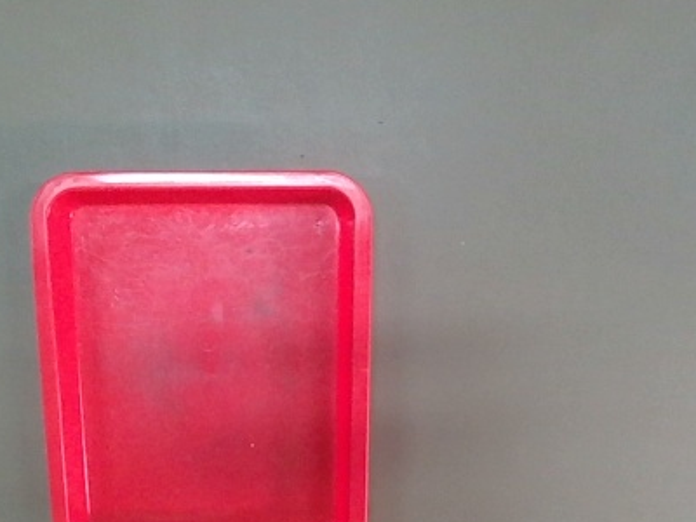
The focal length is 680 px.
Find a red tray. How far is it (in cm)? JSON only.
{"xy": [204, 298], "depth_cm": 55.8}
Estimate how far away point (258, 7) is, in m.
0.517
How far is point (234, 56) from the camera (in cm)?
52.3
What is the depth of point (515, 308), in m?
0.567
